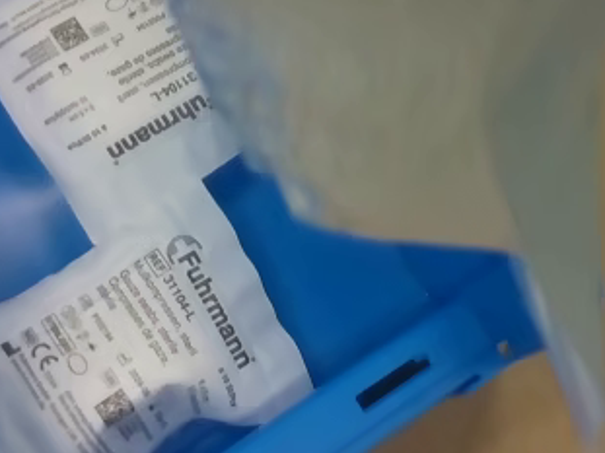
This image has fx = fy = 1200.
From this vantage point, how far off is the surface at (65, 257)?
It's 36.3 cm away.
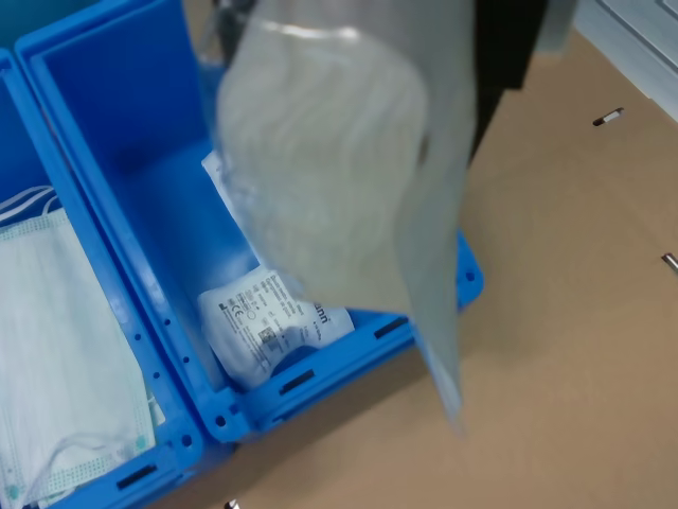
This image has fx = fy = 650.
From this vantage point, how far off is the end blue bin seen at (105, 116)?
It's 41.5 cm away.
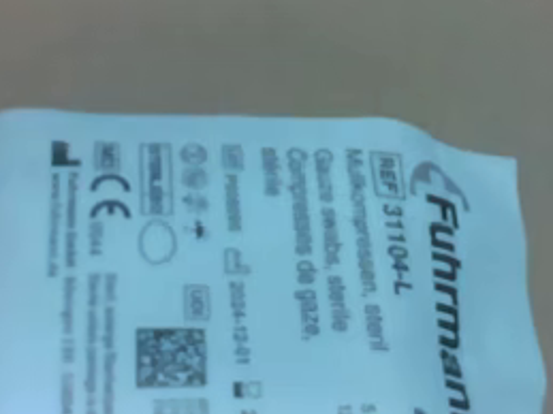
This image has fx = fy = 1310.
From this vantage point, how far off is the white sachet seen at (242, 393)?
It's 15.6 cm away.
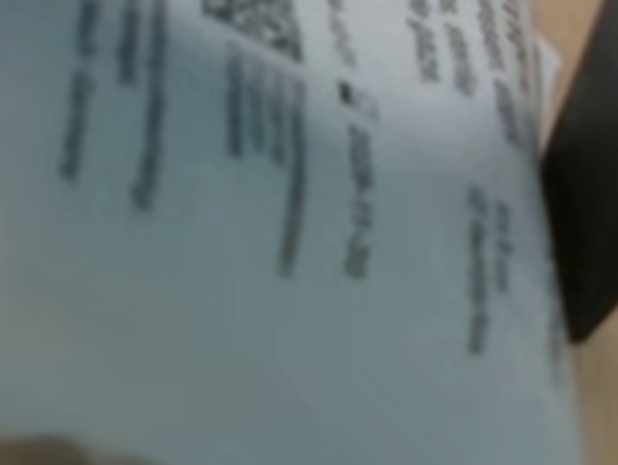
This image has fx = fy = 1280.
From this vantage point, how far off is the surface at (162, 302)?
It's 8.9 cm away.
